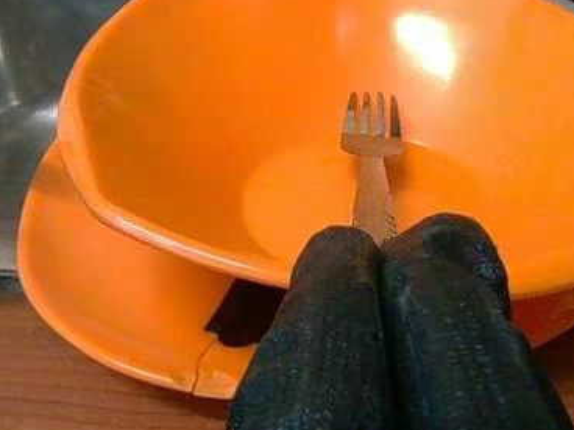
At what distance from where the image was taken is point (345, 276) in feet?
0.265

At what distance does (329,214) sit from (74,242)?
0.086 metres

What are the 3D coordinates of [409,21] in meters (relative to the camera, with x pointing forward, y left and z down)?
(0.260, -0.051, -0.082)

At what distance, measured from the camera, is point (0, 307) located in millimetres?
214

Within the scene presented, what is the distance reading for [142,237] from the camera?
0.432 feet

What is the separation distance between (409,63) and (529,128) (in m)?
0.060

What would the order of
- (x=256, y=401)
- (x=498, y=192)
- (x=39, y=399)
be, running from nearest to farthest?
(x=256, y=401) → (x=39, y=399) → (x=498, y=192)

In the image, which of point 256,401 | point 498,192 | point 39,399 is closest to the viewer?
point 256,401

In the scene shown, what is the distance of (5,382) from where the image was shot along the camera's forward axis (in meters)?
0.189

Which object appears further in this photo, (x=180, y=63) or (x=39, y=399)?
(x=180, y=63)

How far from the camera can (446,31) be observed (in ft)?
0.835

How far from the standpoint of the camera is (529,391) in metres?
0.060

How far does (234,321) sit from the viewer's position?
0.602ft

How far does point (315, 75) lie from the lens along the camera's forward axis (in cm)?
26.1

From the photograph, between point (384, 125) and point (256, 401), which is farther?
point (384, 125)

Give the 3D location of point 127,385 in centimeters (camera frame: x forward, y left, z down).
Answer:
(18.4, 4.5, 4.8)

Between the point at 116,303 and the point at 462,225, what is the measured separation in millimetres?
123

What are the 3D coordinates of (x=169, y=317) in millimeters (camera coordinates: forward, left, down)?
(184, 34, 29)

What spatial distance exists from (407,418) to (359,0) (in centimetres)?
23.0

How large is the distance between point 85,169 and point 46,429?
7.4 cm

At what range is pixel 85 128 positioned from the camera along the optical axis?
0.555 ft

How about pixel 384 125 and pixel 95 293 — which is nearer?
pixel 95 293

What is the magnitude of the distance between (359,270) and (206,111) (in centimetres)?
16.9
